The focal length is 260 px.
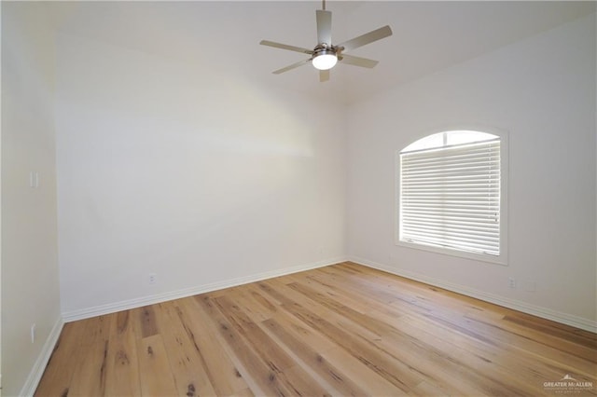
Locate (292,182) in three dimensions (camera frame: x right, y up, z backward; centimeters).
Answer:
(-11, 29, -457)

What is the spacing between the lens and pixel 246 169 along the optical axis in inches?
159

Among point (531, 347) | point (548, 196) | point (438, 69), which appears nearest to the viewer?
point (531, 347)

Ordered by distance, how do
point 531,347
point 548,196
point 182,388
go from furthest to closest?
point 548,196, point 531,347, point 182,388

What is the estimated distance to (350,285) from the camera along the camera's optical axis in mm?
3881

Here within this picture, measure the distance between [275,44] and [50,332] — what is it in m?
3.27

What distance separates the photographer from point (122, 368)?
2082mm

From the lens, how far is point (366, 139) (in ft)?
16.1

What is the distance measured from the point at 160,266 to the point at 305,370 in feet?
7.61

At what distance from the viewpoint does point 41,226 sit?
2275mm

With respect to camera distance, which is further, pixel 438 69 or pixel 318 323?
pixel 438 69

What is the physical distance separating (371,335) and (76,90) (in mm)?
4078

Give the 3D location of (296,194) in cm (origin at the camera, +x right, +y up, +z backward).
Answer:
(-4, 7, -461)

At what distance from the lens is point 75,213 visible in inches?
113

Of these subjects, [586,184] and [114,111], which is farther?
[114,111]

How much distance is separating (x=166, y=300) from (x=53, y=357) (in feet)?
3.98

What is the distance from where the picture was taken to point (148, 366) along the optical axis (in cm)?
211

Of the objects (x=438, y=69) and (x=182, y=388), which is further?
(x=438, y=69)

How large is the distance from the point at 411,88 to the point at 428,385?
3.90 metres

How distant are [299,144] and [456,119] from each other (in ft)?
7.92

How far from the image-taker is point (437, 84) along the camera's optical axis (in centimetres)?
379

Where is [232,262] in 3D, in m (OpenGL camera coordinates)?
(-1.00, -0.97, -3.93)

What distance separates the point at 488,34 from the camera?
2.99m
